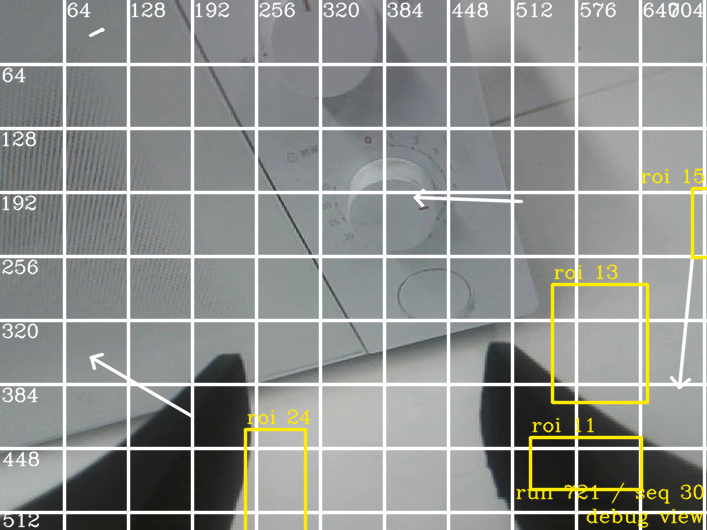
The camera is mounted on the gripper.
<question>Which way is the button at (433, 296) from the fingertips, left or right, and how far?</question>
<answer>1.6 in right</answer>
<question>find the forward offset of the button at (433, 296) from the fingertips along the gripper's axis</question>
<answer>5.4 in</answer>
